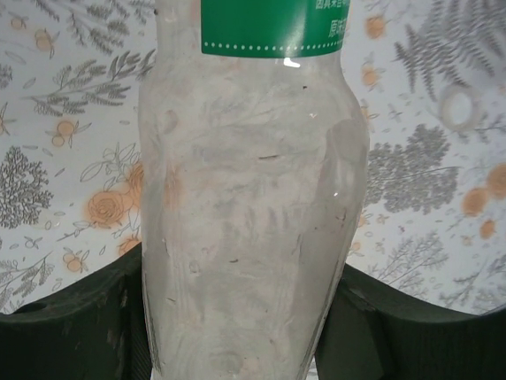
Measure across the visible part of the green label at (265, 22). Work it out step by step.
Real size ≈ 2.9 cm
Edges: (201, 22), (346, 22)
Apparent size = 346 − 201 = 145 px
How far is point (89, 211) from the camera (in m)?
0.27
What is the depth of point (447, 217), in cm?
36.1
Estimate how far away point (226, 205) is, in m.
0.07
